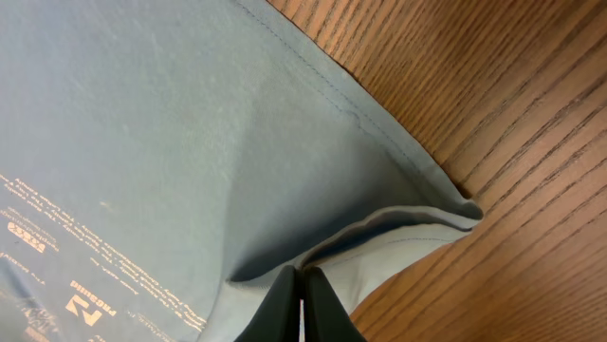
the surface at column 14, row 218 depth value: 11.6 inches
depth reading for the surface at column 570, row 123: 5.3 inches
distance camera to the surface at column 297, row 79: 6.3 inches
measured distance the surface at column 297, row 79 to the surface at column 117, row 179: 6.4 inches
lens-to-surface at column 117, row 179 distance: 9.0 inches
the surface at column 222, row 267 → the surface at column 14, row 218 length: 8.8 inches
the surface at column 222, row 267 z-depth: 9.5 inches
